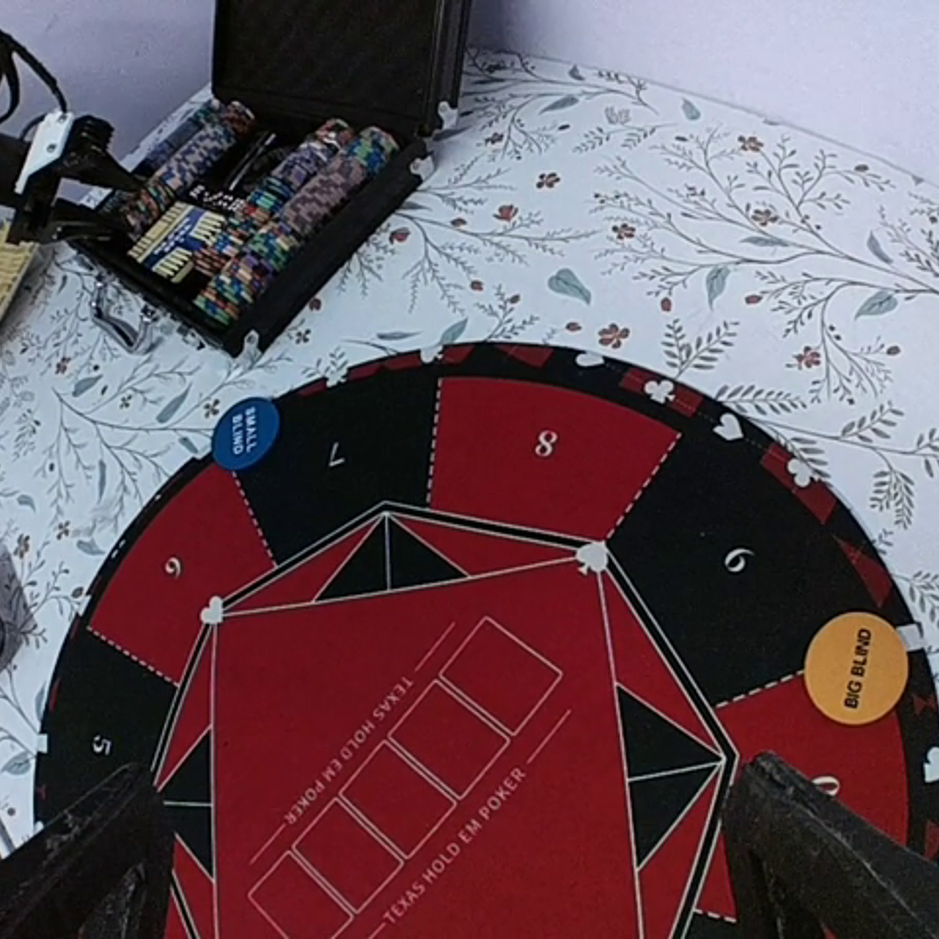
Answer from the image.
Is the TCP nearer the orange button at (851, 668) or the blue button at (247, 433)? The orange button
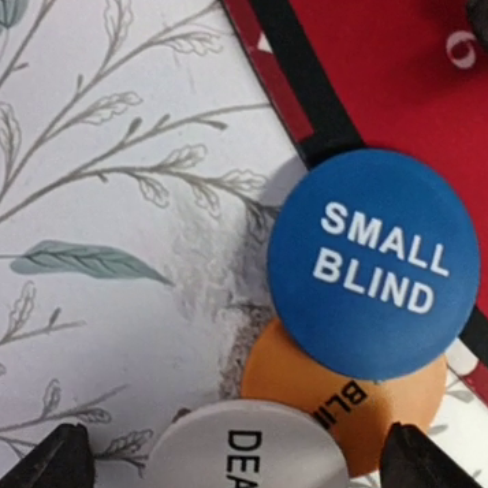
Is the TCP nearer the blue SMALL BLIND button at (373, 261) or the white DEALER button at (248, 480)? The white DEALER button
